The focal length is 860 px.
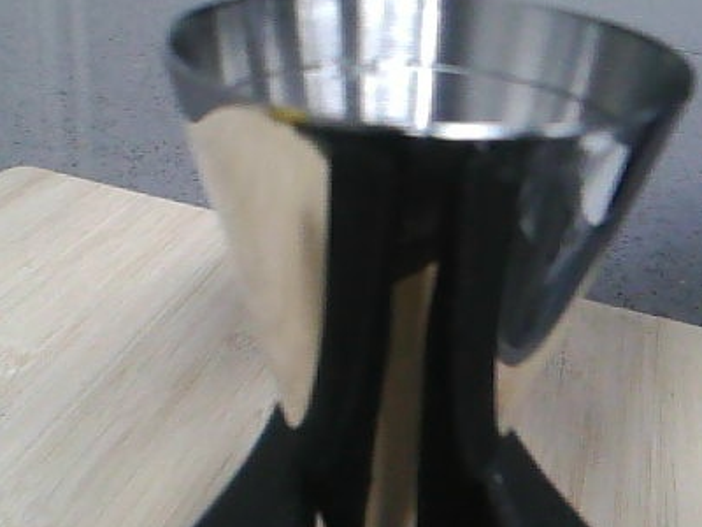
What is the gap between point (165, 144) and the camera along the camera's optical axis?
1.342 feet

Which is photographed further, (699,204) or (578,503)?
(699,204)

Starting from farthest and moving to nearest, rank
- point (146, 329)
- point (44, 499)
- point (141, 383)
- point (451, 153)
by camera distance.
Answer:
point (146, 329), point (141, 383), point (44, 499), point (451, 153)

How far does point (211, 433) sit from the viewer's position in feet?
0.711

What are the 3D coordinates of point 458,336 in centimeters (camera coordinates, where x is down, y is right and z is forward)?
(0.6, 0.9, 7.4)

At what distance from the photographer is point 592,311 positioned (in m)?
0.281

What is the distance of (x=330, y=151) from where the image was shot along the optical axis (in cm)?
6.5

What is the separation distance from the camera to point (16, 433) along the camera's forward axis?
212 mm

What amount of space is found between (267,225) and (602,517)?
0.158 m

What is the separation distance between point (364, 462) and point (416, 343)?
1.5 cm

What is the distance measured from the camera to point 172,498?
0.650ft

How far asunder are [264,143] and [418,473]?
0.035m

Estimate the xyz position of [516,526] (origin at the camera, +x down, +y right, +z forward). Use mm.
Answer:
(23, 14, 76)

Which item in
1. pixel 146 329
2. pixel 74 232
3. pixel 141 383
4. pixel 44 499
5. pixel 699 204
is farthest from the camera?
pixel 699 204

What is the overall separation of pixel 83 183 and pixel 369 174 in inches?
11.02

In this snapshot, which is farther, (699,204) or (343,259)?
(699,204)

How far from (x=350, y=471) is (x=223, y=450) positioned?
135 millimetres

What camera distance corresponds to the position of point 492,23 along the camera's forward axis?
120mm

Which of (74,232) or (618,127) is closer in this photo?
(618,127)

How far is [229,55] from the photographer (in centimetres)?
10.7

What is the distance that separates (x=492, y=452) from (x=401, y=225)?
3.0 cm

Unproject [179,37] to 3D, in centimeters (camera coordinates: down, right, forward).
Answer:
(-2.5, -1.9, 9.7)

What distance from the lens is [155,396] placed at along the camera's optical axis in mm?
227
